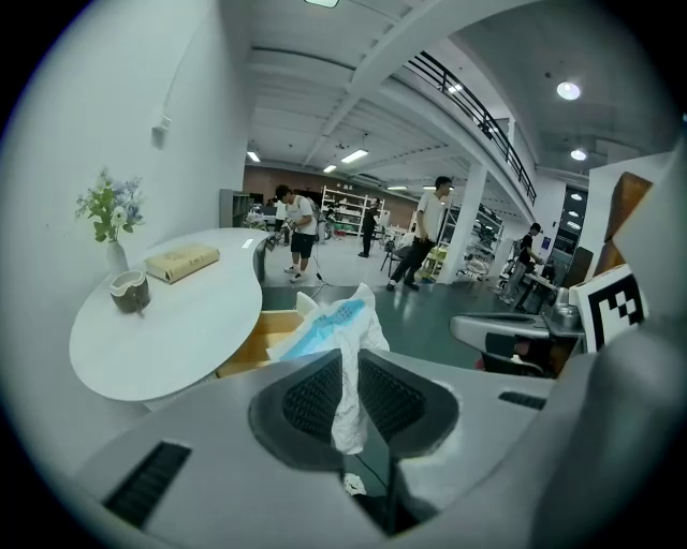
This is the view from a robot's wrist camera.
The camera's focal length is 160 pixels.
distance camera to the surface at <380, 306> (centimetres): 182.1
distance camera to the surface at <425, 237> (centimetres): 196.2
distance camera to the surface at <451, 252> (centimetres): 277.7
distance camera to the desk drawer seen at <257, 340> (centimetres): 51.0
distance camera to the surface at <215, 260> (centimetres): 49.2
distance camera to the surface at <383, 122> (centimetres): 214.9
